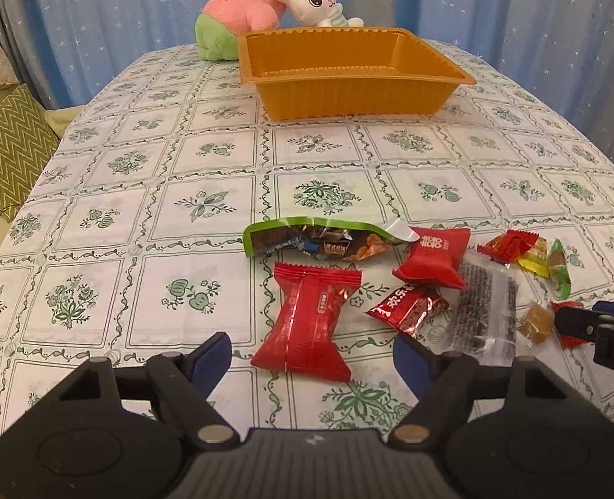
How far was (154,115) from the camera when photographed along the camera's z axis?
1.256ft

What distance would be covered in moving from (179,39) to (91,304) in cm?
93.9

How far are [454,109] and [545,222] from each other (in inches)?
8.69

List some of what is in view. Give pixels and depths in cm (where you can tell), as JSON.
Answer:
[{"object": "caramel cube", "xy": [535, 323], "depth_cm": 17.5}, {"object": "clear sachet", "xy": [485, 307]}, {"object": "green zigzag cushion", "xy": [0, 151]}, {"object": "floral tablecloth", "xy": [189, 165], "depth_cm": 30.2}, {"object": "large red bow-shaped packet", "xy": [307, 324], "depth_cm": 16.3}, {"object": "empty orange tray", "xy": [345, 69]}]

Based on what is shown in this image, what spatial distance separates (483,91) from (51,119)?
1316 mm

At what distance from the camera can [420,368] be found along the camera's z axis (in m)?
0.10

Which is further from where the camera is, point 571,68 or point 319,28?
point 571,68

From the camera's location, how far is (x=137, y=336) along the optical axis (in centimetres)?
18.6

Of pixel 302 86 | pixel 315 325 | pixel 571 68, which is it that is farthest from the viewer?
pixel 571 68

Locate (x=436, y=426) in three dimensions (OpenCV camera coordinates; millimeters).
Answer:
(27, 38, 60)

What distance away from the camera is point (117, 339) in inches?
7.23

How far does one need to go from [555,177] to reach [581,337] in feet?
0.79

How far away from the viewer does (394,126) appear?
35.3 cm

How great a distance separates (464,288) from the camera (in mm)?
189

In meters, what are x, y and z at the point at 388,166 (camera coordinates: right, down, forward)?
(0.076, -0.077, 0.300)

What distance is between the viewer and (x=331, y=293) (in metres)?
0.18

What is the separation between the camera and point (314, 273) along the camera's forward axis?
0.19 metres

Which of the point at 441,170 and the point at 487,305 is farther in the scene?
the point at 441,170
